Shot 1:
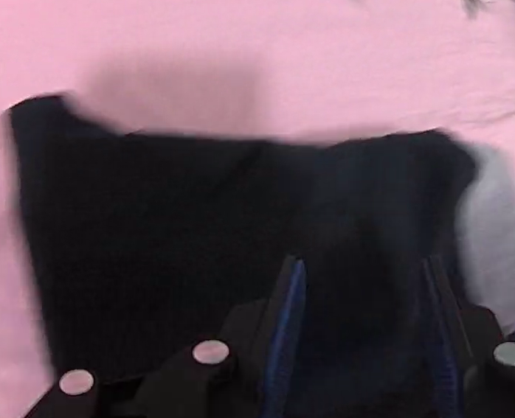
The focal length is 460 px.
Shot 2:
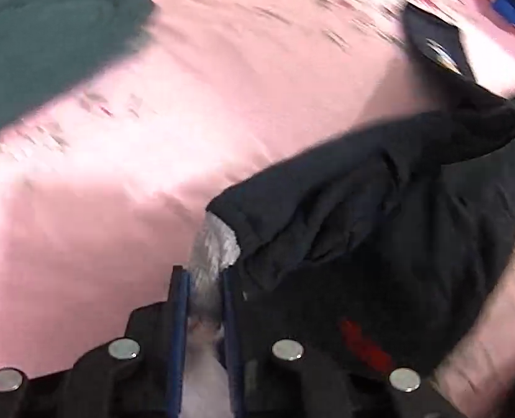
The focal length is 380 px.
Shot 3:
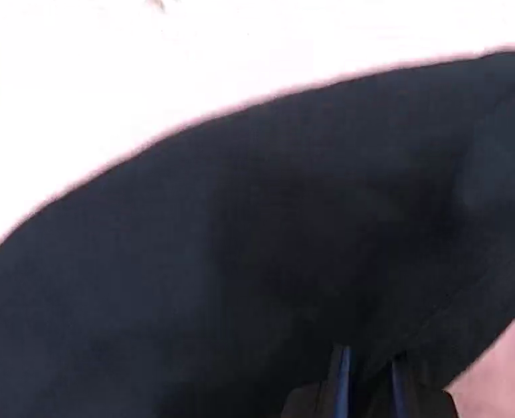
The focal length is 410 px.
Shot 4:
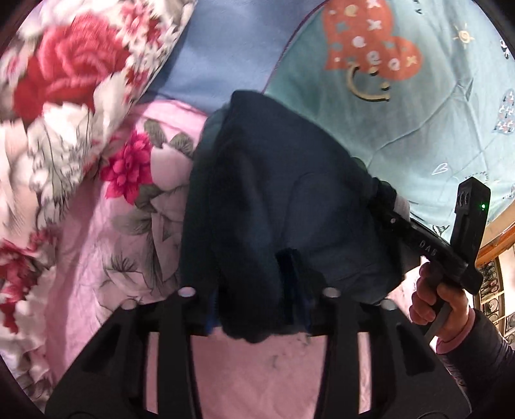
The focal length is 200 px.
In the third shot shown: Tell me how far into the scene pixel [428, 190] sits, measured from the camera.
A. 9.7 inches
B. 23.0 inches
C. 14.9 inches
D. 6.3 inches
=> D. 6.3 inches
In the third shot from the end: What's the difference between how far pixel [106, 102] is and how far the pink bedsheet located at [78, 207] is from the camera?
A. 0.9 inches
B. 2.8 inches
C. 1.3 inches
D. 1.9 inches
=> D. 1.9 inches
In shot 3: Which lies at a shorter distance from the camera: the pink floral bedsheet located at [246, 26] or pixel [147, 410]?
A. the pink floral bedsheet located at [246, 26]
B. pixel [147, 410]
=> B. pixel [147, 410]
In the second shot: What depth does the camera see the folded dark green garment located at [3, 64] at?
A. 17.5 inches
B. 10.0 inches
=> B. 10.0 inches
